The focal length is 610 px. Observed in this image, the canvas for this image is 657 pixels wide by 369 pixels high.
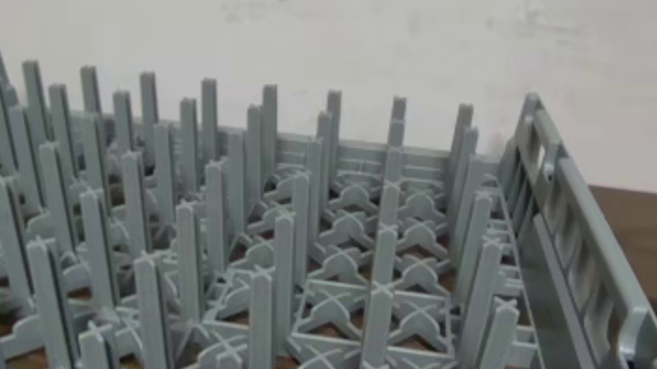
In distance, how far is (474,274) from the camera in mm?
347

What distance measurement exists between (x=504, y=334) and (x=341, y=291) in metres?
0.143

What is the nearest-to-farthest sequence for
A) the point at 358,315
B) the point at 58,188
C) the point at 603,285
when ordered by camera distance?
the point at 603,285 < the point at 358,315 < the point at 58,188

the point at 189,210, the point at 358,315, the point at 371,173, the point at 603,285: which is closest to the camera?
the point at 603,285

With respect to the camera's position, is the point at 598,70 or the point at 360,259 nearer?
the point at 360,259

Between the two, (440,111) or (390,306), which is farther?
(440,111)

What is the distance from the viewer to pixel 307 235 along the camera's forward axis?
1.414 ft

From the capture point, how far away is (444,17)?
561mm

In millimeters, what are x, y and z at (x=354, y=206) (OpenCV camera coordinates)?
(21, 19, 509)

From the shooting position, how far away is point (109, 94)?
0.642 meters

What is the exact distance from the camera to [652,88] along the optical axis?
0.562 metres

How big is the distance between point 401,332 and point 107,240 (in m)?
0.178

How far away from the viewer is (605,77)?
56.3 cm

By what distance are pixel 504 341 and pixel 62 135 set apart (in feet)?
1.394

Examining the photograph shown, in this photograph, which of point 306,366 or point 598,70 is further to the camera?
point 598,70

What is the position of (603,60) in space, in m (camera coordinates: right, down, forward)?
(0.243, -0.108, 0.557)

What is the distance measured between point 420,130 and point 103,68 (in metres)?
0.329

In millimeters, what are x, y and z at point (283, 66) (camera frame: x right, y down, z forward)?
(-44, -113, 602)

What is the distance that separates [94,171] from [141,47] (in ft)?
0.610

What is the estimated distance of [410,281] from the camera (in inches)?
15.99

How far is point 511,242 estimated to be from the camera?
455 millimetres

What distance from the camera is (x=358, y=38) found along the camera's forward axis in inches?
22.84

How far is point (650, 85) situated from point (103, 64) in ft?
1.718
